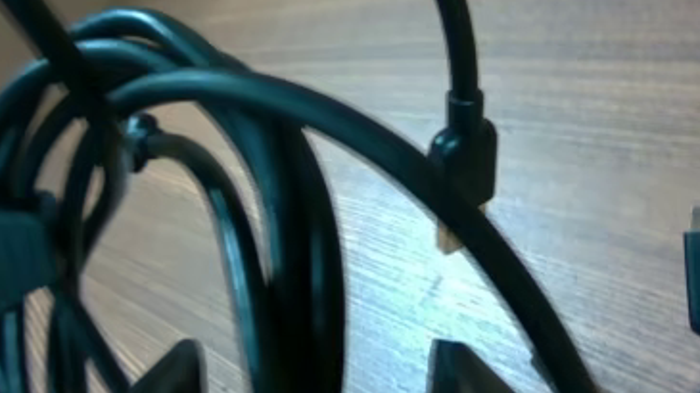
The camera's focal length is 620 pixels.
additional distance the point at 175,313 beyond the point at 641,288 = 17.4 cm
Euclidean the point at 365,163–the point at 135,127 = 29.0 cm
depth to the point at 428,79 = 40.4 cm
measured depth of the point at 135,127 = 11.6 cm
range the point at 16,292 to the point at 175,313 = 32.0 cm
